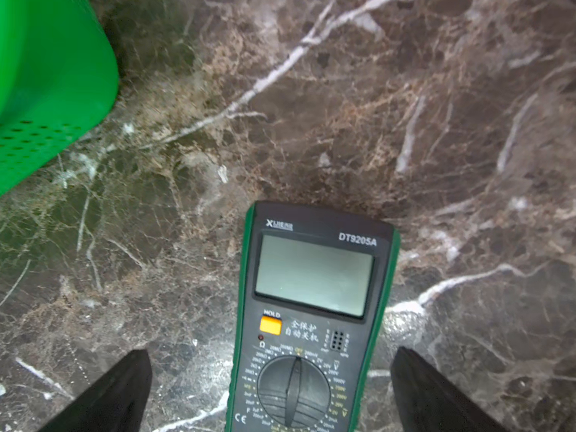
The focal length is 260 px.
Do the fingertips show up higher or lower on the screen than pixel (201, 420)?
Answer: Higher.
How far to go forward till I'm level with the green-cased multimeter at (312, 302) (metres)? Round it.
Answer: 0.05 metres.
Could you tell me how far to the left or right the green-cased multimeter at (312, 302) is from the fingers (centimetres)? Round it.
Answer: Right by 2 centimetres.
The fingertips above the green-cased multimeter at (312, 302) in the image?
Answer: No.
